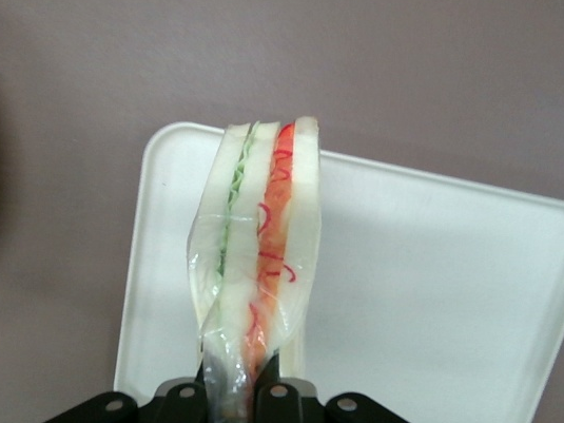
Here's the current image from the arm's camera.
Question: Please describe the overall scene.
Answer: A black gripper at the bottom of the view holds a wedge in clear wrapping that resembles a layered sandwich, with pale layers and green and orange-red fillings. Behind it is a white rectangular tray with rounded corners. The tray rests on a plain grayish-brown surface.

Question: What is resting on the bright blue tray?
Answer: The tray is white rather than blue, and a sandwich-like wedge in clear wrapping is positioned over it.

Question: What's the depth of the wrapped wedge at column 257, row 275 in this frame (m)?
Answer: around 0.145 m

Question: camera to the spot at pixel column 490, row 225 distance pls
I need it in m.
Answer: around 0.345 m

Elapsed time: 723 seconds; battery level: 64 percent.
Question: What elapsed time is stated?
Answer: 723 seconds

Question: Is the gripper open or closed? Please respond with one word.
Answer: Closed

